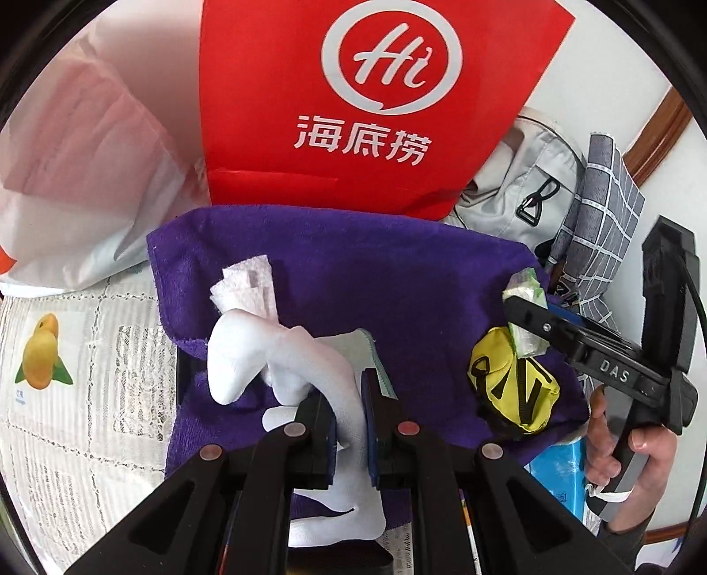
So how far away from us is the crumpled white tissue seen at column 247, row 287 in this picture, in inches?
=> 6 in
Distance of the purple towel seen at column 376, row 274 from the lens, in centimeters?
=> 22 cm
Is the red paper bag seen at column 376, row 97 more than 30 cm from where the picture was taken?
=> No
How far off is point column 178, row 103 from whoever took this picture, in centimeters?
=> 13 cm
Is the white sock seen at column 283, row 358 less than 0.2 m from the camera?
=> Yes
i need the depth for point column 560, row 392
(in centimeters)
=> 20 cm
